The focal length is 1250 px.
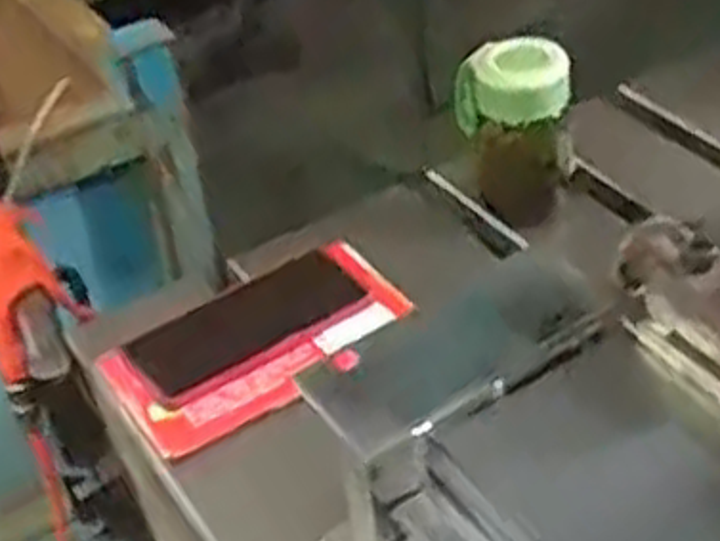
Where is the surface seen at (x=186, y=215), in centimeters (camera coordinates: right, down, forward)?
(-16.4, -5.2, 118.9)

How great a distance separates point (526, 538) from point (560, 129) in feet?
1.307

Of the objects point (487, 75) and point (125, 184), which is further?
point (125, 184)

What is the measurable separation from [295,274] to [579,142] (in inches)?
9.15

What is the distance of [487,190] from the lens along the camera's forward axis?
3.029 feet

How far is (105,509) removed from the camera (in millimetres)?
918

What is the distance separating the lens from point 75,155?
107.7 centimetres

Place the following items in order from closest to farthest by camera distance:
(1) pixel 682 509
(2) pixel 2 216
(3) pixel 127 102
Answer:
1. (1) pixel 682 509
2. (2) pixel 2 216
3. (3) pixel 127 102

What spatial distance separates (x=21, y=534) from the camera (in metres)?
1.313

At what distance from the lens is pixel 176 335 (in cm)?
86.5

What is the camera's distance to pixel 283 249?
3.202ft

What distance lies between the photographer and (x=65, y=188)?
111.0 cm

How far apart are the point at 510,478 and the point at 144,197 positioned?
2.112 feet

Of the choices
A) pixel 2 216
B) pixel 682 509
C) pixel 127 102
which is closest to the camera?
pixel 682 509

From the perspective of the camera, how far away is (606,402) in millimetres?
619

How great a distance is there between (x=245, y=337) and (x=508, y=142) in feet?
0.773

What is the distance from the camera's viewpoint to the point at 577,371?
638 millimetres

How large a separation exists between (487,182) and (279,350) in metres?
0.211

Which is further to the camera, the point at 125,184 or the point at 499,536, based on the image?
the point at 125,184

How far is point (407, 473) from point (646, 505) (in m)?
0.115

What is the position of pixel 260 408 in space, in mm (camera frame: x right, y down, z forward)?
(-63, 88, 803)

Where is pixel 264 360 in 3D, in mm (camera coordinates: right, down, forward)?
(-63, 59, 825)

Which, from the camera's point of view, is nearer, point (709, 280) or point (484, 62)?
point (709, 280)
